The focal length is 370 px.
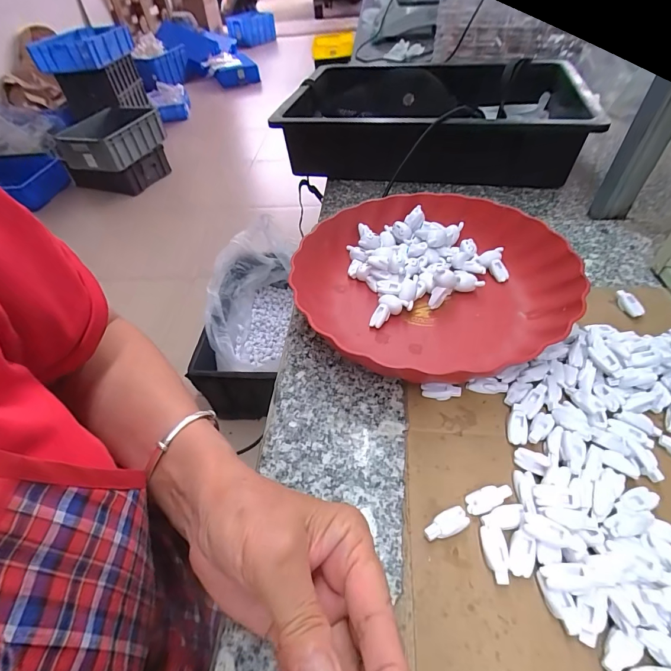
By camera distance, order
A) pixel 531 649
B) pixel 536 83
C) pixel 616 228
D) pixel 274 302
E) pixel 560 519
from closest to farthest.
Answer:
pixel 531 649 < pixel 560 519 < pixel 616 228 < pixel 536 83 < pixel 274 302

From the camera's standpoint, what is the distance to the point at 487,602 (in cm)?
20.2

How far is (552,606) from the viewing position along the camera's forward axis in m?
0.193

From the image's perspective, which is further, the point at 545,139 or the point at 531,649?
the point at 545,139

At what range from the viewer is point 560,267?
0.331 meters

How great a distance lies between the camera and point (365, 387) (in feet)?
0.998

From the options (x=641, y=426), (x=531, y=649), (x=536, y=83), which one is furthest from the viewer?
(x=536, y=83)

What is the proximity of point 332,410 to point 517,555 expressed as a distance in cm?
14.9

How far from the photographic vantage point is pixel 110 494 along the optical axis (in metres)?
0.174

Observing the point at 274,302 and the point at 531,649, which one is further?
the point at 274,302

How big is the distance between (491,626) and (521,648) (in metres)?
0.016

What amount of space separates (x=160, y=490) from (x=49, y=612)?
8.4cm

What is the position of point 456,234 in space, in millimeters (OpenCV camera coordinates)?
(132, -110, 404)

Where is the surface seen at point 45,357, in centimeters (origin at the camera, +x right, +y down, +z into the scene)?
(-16.6, 1.3, 21.2)

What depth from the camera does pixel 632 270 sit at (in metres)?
0.383

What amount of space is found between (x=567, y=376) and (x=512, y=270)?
0.434 feet

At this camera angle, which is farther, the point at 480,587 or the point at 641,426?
the point at 641,426

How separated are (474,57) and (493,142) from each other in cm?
70.3

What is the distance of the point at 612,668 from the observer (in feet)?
0.580

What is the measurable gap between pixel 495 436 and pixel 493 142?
1.406 feet

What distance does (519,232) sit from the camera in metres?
0.371

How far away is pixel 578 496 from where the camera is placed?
21.7 cm

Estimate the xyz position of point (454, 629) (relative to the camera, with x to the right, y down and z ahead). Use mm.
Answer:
(63, 155, 195)
